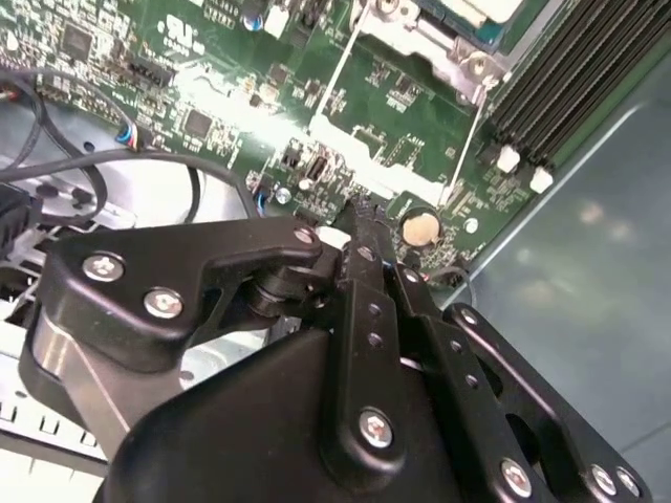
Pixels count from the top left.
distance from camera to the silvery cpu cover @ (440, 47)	17 cm
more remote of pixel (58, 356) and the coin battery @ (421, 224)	the coin battery @ (421, 224)
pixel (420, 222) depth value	22 cm
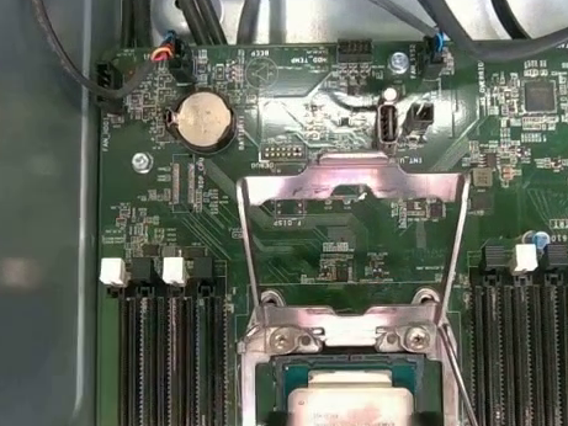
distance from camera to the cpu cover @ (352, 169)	18 cm
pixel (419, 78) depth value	18 cm
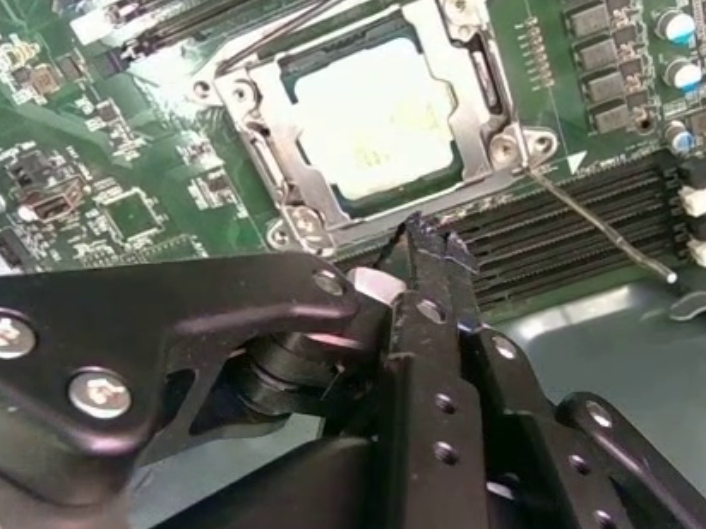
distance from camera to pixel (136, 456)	7 cm
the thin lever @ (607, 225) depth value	23 cm
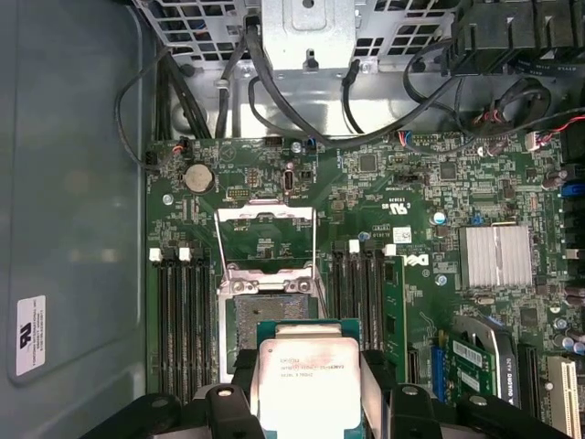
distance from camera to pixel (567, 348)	25 cm
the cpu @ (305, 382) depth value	14 cm
